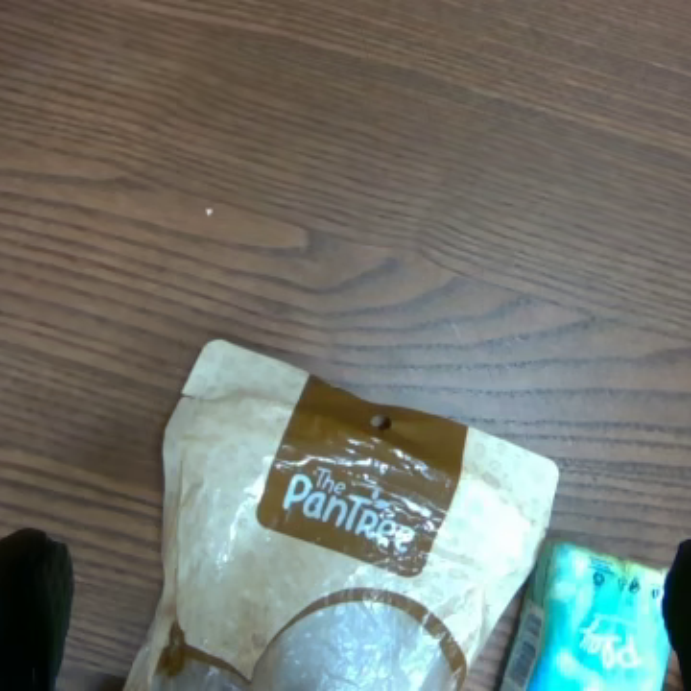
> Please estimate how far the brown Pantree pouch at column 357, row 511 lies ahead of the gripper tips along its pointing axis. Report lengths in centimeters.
Something like 10.9 centimeters.
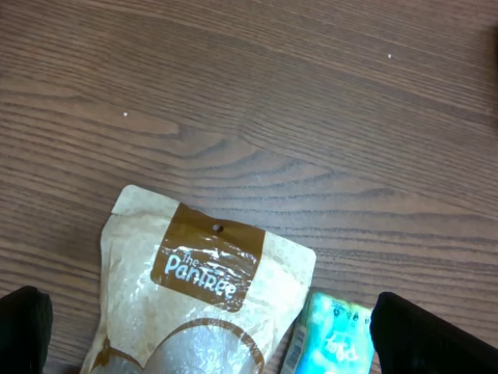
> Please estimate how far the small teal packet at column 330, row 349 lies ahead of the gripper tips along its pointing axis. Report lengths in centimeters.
Something like 8.7 centimeters.
